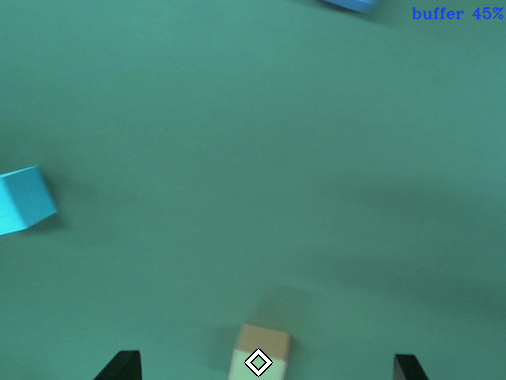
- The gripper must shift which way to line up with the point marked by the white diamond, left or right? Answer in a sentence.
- Measured against the claw, the point marked by the white diamond lies left.
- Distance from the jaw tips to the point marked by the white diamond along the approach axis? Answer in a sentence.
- The approach depth from the fingertips to the point marked by the white diamond is about 319 mm.
